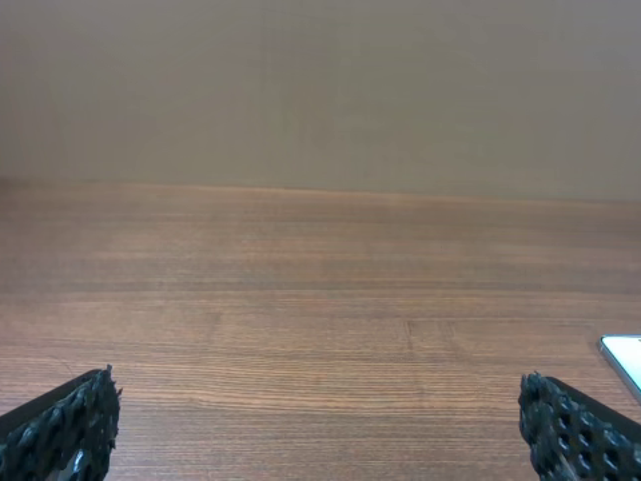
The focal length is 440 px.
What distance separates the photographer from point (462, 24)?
52.4 centimetres

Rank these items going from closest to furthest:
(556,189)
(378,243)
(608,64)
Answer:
(378,243), (608,64), (556,189)

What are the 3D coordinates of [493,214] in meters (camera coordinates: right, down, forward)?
(0.234, -0.035, 0.581)

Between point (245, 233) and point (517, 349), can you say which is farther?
point (245, 233)

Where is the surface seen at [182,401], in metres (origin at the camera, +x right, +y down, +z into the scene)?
(-0.097, 0.113, 0.303)

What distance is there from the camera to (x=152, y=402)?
30.1 centimetres

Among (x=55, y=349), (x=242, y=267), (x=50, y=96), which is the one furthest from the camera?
(x=50, y=96)

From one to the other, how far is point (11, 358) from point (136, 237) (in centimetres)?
19.5

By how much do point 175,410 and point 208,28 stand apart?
0.447m

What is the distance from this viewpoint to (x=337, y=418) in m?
0.295

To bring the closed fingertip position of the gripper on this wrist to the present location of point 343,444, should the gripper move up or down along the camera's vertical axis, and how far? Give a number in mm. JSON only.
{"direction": "down", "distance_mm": 97}

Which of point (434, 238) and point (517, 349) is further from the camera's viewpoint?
point (434, 238)

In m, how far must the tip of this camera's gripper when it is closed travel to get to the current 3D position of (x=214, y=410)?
0.230

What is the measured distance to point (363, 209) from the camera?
584mm

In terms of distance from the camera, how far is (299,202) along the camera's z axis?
0.594 metres

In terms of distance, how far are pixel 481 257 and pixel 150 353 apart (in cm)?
35.5

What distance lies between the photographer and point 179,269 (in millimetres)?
445

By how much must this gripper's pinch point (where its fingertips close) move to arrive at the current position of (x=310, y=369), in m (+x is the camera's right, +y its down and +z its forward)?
(-0.008, 0.065, 0.237)

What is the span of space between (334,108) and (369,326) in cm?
32.2

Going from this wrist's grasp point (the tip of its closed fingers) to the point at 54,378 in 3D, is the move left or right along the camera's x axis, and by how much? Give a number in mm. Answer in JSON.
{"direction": "left", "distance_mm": 195}

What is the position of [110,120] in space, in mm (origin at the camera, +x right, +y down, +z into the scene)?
(-287, -163, 594)

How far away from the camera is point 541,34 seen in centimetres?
52.6

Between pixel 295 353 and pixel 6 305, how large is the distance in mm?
264

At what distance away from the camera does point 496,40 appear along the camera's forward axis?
531 millimetres

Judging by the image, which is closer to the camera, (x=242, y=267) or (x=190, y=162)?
(x=242, y=267)

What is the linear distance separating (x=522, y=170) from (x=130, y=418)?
0.576 meters

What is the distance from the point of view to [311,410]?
11.79 inches
